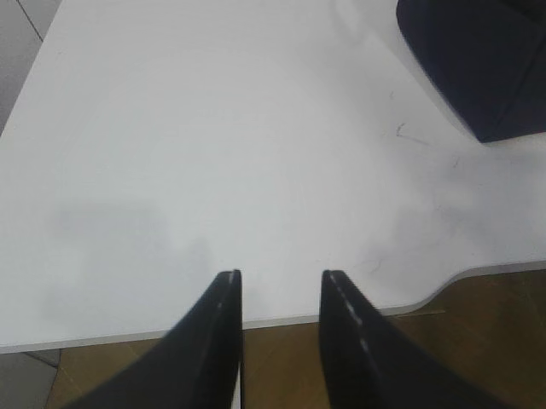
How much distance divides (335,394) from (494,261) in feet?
0.781

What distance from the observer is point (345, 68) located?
433 mm

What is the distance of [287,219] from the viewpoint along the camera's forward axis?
0.327 meters

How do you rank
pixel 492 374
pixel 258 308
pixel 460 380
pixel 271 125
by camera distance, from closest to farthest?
pixel 460 380 → pixel 258 308 → pixel 271 125 → pixel 492 374

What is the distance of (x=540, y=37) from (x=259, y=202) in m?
0.219

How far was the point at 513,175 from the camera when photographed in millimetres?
334

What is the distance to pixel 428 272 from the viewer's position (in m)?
0.290

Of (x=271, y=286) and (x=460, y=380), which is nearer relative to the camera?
(x=460, y=380)

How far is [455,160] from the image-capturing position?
34.7 cm

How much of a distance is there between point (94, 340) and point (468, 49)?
13.83 inches

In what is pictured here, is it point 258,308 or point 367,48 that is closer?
point 258,308

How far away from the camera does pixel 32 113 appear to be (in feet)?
1.417

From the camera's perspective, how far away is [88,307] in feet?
0.975

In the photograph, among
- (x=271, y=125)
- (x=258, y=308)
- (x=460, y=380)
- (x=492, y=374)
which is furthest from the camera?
(x=492, y=374)

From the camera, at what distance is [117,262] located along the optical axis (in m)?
0.318

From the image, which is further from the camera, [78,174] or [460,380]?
[78,174]

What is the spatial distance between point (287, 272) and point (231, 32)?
1.036ft

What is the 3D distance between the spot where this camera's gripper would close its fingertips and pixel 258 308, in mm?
172

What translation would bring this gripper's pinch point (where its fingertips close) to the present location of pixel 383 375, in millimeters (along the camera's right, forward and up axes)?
(15, -51, 5)

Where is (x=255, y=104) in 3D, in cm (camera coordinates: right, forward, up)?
(-1.7, 41.2, 8.5)

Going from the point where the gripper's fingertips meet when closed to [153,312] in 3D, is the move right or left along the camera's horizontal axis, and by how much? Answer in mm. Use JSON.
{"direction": "left", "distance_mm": 85}

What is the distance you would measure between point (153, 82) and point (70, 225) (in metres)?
0.182

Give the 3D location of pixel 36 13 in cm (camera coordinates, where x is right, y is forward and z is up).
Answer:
(-33.0, 59.0, 24.8)

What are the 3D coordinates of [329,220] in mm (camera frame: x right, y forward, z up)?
(44, 323, -23)

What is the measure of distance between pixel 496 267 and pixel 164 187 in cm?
26.1

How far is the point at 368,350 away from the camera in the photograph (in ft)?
0.253

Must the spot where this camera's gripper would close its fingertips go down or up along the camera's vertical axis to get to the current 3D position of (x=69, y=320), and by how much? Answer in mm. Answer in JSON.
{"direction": "down", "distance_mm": 55}
